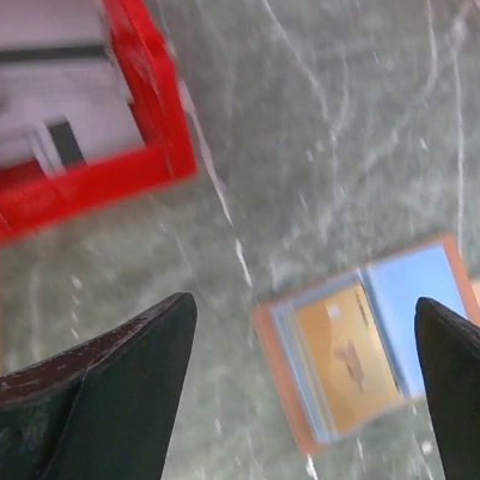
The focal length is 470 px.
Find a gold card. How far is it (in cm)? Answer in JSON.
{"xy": [336, 323], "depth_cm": 31.1}
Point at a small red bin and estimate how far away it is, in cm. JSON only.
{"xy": [10, 204], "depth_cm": 23.7}
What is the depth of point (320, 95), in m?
0.342
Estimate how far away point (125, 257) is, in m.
0.293
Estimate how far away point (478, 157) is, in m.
0.376
